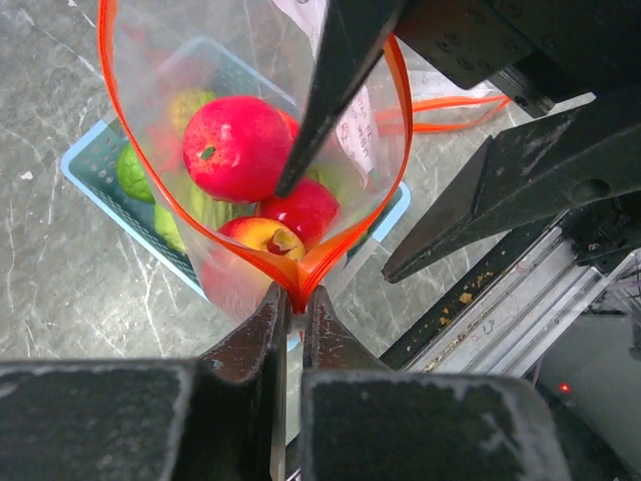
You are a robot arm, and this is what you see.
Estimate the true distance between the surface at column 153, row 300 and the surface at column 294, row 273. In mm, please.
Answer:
349
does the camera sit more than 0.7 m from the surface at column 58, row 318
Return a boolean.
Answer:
false
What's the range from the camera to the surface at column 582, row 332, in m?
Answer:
0.465
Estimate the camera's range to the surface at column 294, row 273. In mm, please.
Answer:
139
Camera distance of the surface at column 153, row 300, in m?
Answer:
0.436
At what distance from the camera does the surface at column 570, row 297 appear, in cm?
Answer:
45.5
